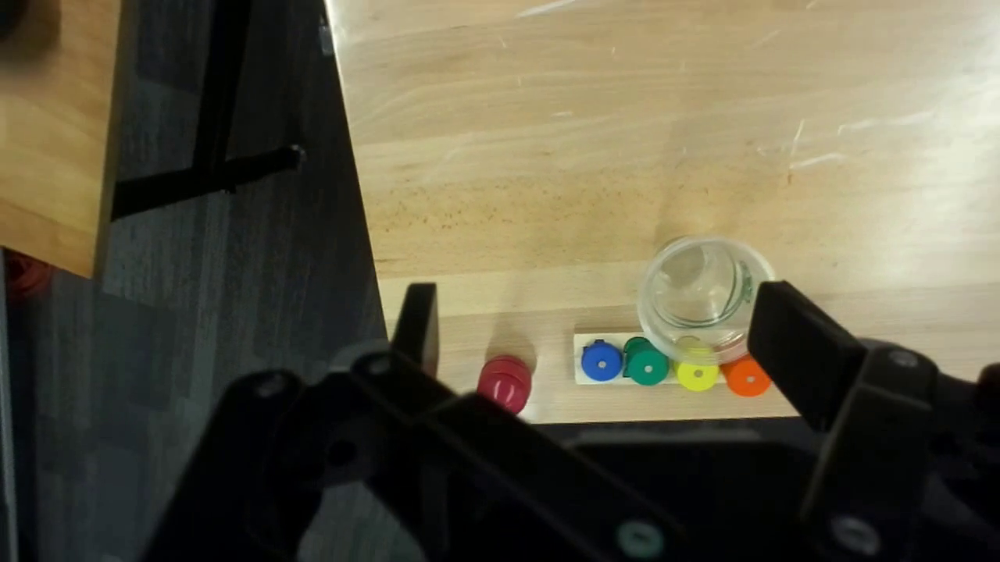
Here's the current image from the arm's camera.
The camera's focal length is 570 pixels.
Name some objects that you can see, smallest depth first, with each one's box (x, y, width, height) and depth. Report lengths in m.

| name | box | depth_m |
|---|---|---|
| green peg | [623, 337, 47, 49] | 0.516 |
| clear plastic cup | [638, 237, 136, 128] | 0.522 |
| wooden peg board | [573, 332, 152, 54] | 0.539 |

